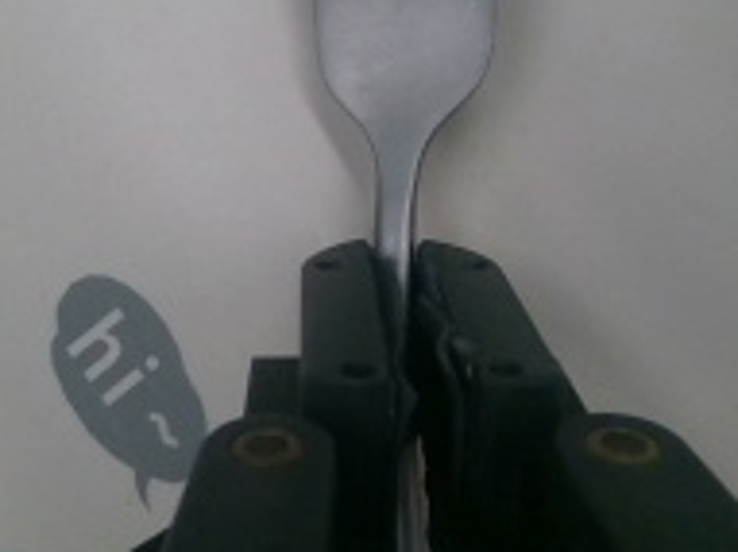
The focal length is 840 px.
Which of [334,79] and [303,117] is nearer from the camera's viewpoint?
[334,79]

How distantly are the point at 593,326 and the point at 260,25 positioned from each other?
6.4 cm

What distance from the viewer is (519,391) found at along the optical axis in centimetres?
7.5

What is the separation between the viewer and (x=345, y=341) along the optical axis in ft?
0.265

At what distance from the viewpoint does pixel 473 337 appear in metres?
0.081

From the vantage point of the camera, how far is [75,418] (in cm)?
12.3

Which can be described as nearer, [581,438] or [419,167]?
[581,438]

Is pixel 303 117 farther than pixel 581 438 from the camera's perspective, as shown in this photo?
Yes

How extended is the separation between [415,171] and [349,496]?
0.148 ft

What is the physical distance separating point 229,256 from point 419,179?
0.032 meters

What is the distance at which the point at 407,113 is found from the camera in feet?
0.310

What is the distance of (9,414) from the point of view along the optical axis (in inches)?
4.87

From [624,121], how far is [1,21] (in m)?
0.093

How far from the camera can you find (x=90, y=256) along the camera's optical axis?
12.3 cm

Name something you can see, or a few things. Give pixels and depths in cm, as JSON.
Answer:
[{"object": "silver metal fork", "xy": [399, 5], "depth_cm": 9.3}]

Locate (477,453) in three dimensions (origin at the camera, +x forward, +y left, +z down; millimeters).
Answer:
(76, -9, 16)

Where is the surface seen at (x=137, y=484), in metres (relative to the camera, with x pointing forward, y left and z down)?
(0.122, 0.034, 0.031)

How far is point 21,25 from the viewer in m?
0.124
